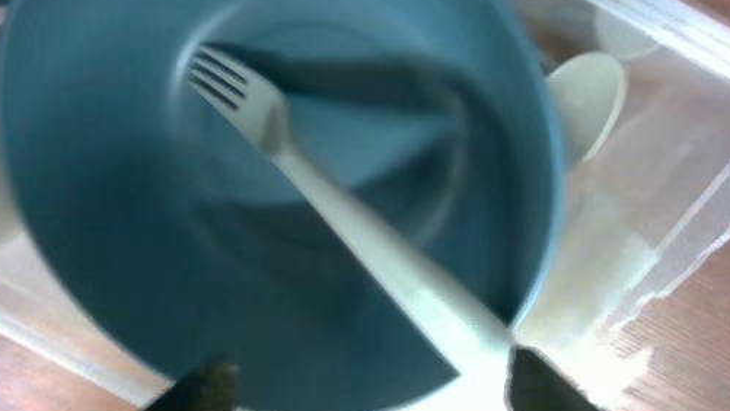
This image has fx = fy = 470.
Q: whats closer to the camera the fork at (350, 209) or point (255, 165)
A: the fork at (350, 209)
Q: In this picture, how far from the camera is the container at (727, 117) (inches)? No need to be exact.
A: 7 inches
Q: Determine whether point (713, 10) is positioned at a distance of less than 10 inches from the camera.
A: yes
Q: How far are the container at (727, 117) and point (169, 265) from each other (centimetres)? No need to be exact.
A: 23 centimetres
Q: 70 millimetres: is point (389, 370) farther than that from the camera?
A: yes
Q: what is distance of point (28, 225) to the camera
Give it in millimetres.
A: 156 millimetres
